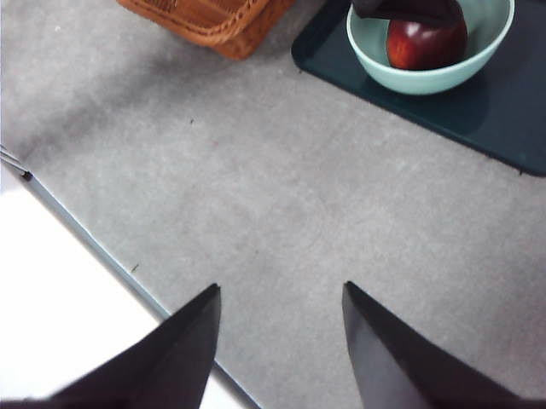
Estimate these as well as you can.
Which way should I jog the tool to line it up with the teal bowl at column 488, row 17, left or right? My answer: right.
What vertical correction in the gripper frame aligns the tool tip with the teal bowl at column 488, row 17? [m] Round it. It's 0.10 m up in the gripper's frame.
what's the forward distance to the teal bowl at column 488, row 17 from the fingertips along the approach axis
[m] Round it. 0.23 m in the pointing direction.
